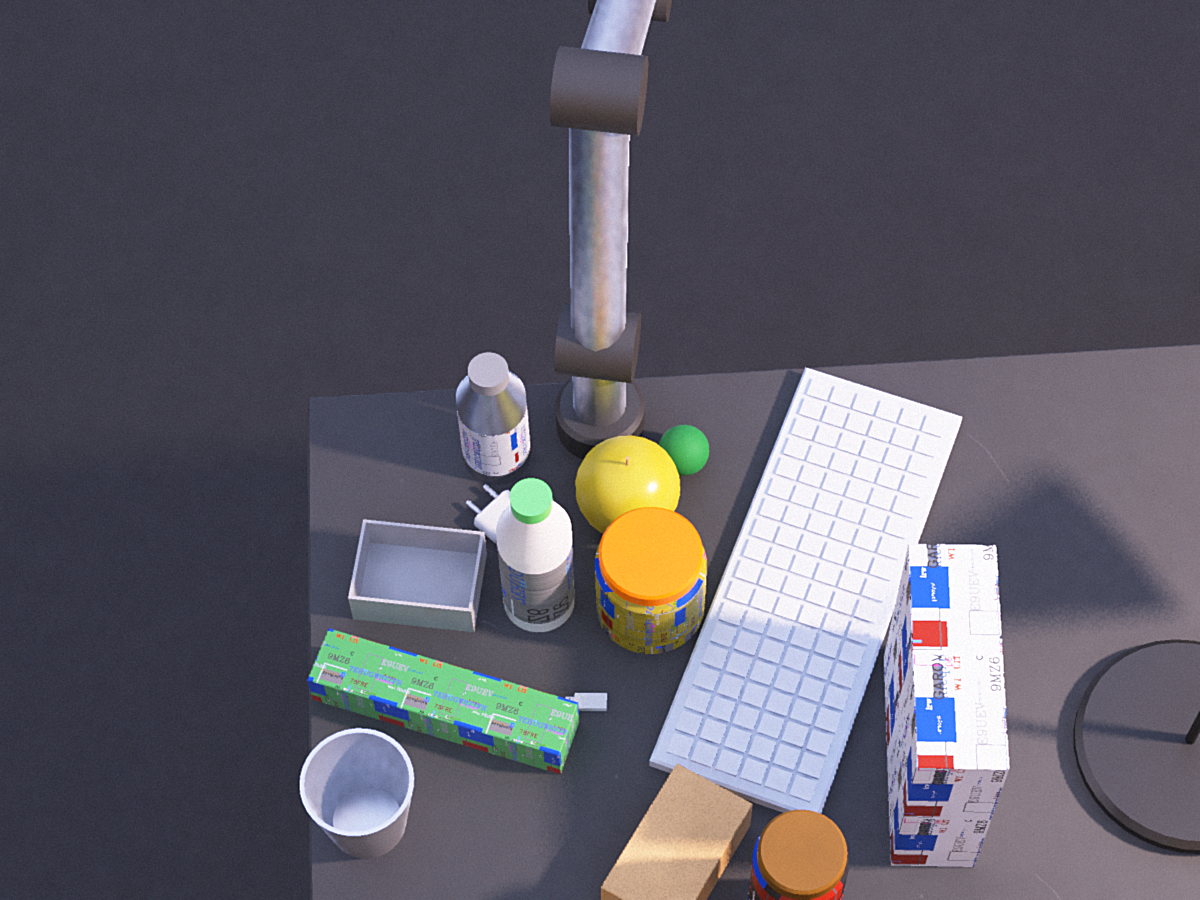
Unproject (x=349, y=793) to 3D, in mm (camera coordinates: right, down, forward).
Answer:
(-184, 252, 1815)

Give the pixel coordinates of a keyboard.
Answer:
(807, 594)

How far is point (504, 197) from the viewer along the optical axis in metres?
2.970

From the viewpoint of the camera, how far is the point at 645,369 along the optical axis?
2852mm

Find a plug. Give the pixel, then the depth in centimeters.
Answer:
(590, 701), 184.5 centimeters

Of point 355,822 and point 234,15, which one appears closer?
point 355,822

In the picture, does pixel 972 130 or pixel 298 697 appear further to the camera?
pixel 972 130

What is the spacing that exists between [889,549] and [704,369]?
97.9 centimetres

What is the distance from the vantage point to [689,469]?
191.9 centimetres

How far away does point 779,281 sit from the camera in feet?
9.538

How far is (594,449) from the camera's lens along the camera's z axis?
1888 mm

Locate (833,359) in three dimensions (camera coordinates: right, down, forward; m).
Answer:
(0.269, -0.104, 2.855)

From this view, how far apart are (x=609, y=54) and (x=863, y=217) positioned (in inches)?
53.67

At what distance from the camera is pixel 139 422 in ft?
9.273

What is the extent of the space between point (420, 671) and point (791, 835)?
32.9 centimetres

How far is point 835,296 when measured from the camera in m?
2.896

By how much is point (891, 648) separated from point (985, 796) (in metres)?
0.175

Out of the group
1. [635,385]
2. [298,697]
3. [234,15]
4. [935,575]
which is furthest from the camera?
[234,15]

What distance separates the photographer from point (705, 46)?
3076 millimetres
